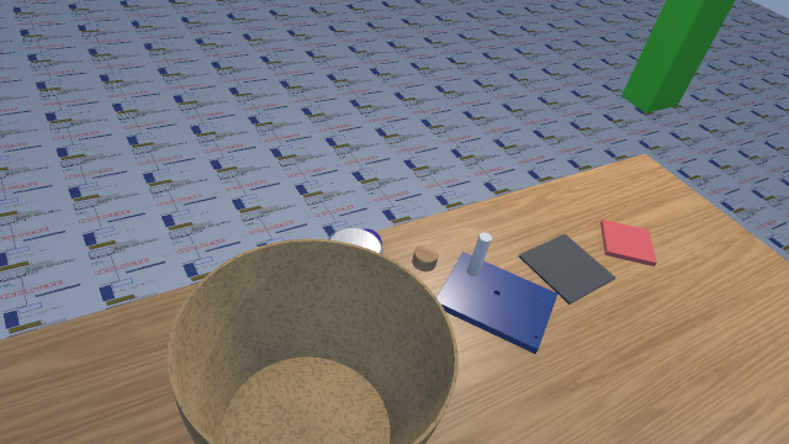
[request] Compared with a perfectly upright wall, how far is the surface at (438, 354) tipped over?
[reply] 8°
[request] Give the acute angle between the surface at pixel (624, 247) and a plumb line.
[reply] 90°
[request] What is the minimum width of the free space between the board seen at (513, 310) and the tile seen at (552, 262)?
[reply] 0.4 in
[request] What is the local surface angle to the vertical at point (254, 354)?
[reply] 18°
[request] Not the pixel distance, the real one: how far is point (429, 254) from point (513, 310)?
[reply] 5.4 in
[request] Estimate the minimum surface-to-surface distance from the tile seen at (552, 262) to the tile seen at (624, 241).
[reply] 1.1 in
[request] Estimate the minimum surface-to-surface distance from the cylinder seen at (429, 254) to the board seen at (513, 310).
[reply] 1.0 in
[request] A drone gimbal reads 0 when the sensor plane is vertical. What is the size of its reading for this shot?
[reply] 41°
